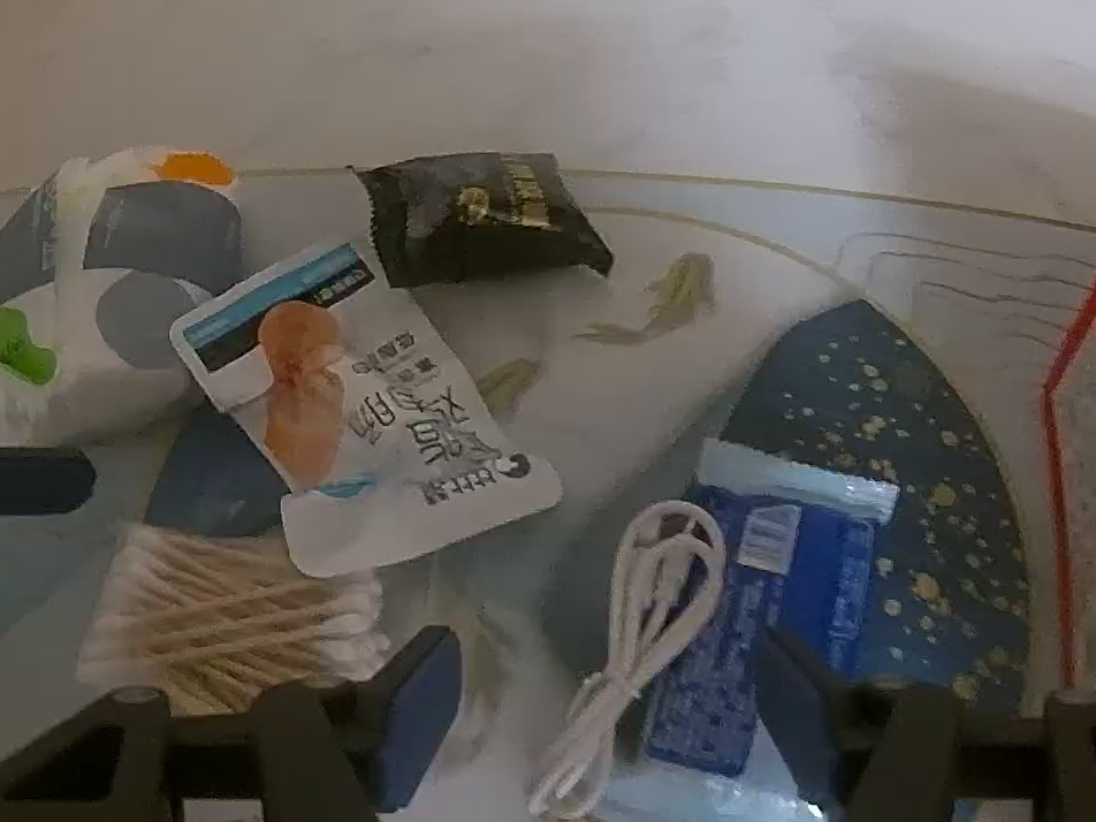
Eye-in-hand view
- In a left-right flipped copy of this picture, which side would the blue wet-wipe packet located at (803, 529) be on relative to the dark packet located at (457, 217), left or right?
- Left.
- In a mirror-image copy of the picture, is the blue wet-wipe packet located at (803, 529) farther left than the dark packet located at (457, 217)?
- Yes.
